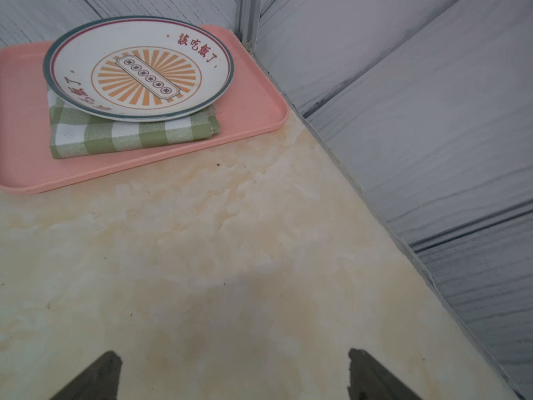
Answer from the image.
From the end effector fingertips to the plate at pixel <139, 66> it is 30.0cm.
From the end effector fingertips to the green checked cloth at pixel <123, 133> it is 20.6cm.
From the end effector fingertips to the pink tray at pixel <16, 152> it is 26.9cm.
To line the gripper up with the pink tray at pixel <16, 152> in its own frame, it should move 21.2cm to the left and 4.0cm up.
